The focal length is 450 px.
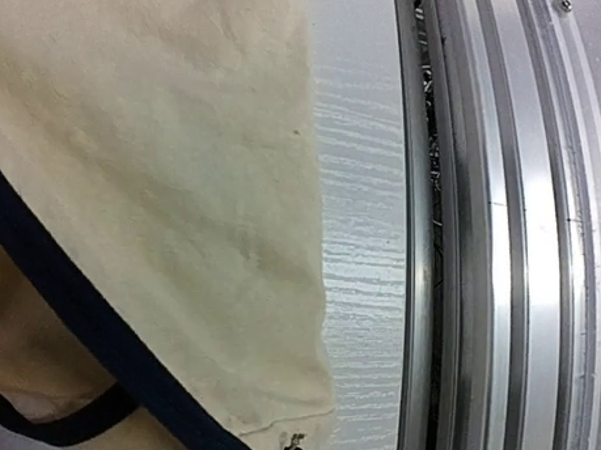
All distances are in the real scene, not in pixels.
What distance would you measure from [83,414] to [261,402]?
50mm

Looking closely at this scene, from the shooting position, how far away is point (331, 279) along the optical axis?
0.14 meters

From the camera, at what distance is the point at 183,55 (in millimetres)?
128

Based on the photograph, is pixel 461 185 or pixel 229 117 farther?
pixel 461 185

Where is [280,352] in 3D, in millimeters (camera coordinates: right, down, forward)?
(-5, 37, 125)

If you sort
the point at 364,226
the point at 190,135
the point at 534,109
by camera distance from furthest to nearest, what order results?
the point at 534,109
the point at 364,226
the point at 190,135

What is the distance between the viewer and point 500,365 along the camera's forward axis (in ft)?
0.46

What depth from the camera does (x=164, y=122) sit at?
121 mm

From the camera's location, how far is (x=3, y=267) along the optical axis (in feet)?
0.33

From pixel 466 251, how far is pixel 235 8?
0.12 meters

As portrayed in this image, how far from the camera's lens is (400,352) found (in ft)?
0.46

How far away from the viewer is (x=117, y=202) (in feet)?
0.37

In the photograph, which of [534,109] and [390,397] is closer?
[390,397]

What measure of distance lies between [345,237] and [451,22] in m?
0.11

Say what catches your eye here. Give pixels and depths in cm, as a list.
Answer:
- metal rail (496, 262): 14.9 cm

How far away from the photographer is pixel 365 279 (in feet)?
0.47

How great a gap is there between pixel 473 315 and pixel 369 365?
0.138 feet

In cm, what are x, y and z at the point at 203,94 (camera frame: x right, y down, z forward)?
(-2.9, -3.9, 12.9)
